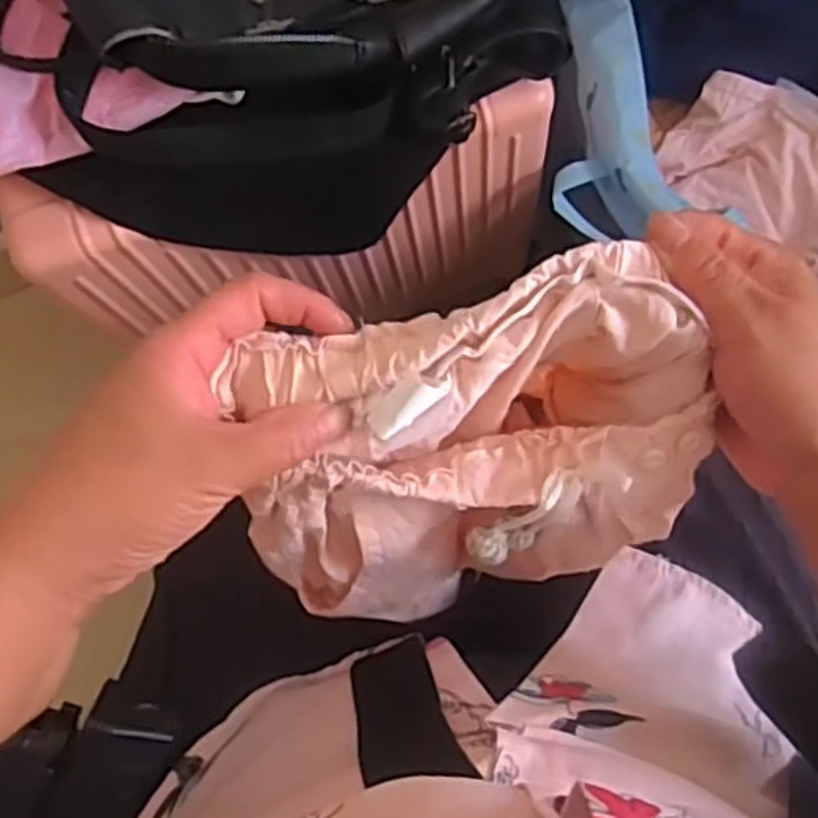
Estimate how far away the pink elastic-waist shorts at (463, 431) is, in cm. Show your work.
Edges: (246, 501), (710, 376)
Physical size ≈ 19.2 cm
Size in the image = √((710 − 246)² + (501 − 376)²) = 481 px
Focal length ≈ 880 px
Depth = focal length × physical size ÷ size in the image = 880 × 19.2 ÷ 481 = 35.1 cm
